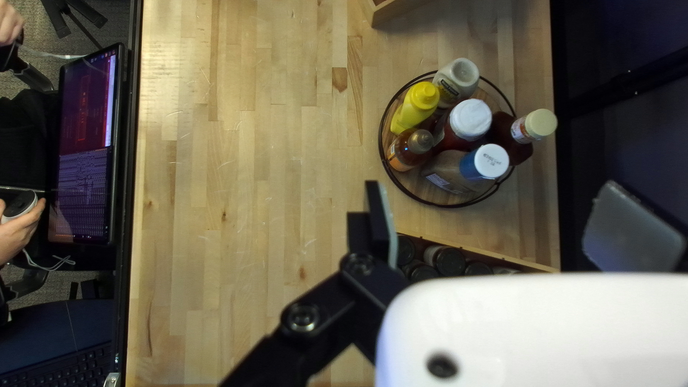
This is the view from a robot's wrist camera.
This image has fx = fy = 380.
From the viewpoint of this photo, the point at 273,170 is 68.3 centimetres away.
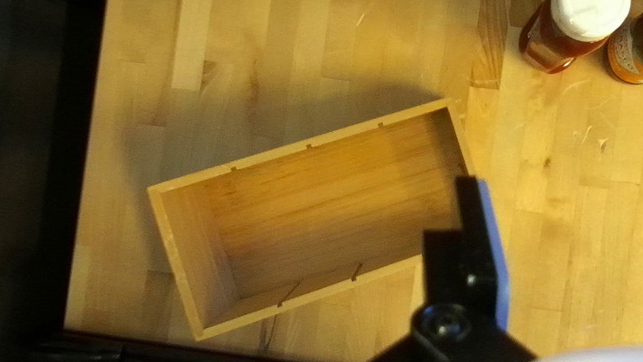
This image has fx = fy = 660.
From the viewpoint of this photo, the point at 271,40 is 62.8 centimetres away.
